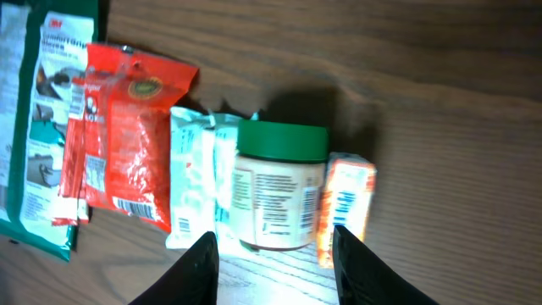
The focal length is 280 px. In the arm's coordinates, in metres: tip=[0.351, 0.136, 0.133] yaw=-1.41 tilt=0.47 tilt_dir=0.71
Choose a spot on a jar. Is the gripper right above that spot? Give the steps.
Jar: at (279, 169)
Going straight down, the gripper lands at: (301, 204)
Error right in the image ≈ -0.013 m
Error up in the image ≈ 0.021 m
Image right, in the arm's axes = (cos(yaw), sin(yaw)) = (cos(-1.41), sin(-1.41)) = (0.160, -0.987)
Image up, in the arm's axes = (-sin(yaw), cos(yaw)) = (0.987, 0.160)
Move = error right × image right + error up × image up = -0.013 × (0.160, -0.987) + 0.021 × (0.987, 0.160) = (0.019, 0.016) m
Target = tip + move = (0.351, 0.136) + (0.019, 0.016) = (0.370, 0.152) m
Length of the move = √(0.019² + 0.016²) = 0.025 m
Lined up (within 0.02 m)? 0.025 ≥ 0.02, so no
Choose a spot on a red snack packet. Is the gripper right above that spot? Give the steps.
Red snack packet: at (138, 81)
Going straight down, the gripper lands at: (301, 204)
Error right in the image ≈ -0.154 m
Error up in the image ≈ 0.092 m
Image right, in the arm's axes = (cos(yaw), sin(yaw)) = (cos(-1.41), sin(-1.41)) = (0.160, -0.987)
Image up, in the arm's axes = (-sin(yaw), cos(yaw)) = (0.987, 0.160)
Move = error right × image right + error up × image up = -0.154 × (0.160, -0.987) + 0.092 × (0.987, 0.160) = (0.066, 0.167) m
Target = tip + move = (0.351, 0.136) + (0.066, 0.167) = (0.417, 0.303) m
Length of the move = √(0.066² + 0.167²) = 0.180 m
Lined up (within 0.02 m)? 0.180 ≥ 0.02, so no
